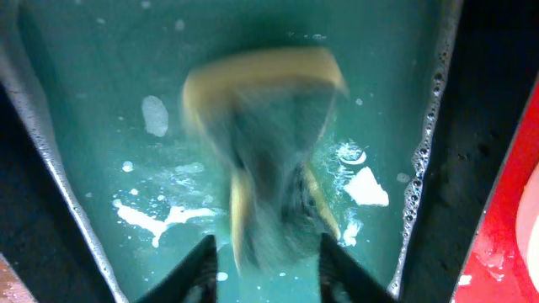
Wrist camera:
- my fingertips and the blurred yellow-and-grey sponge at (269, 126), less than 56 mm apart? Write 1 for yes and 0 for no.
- 1
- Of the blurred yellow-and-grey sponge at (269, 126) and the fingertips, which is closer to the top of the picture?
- The blurred yellow-and-grey sponge at (269, 126) is nearer the top of the picture than the fingertips.
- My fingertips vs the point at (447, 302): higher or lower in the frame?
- The fingertips are higher in the frame.
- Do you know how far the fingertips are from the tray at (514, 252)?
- 161 mm from the fingertips.
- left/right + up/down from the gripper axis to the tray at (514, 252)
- Go 145 mm right and 52 mm down.
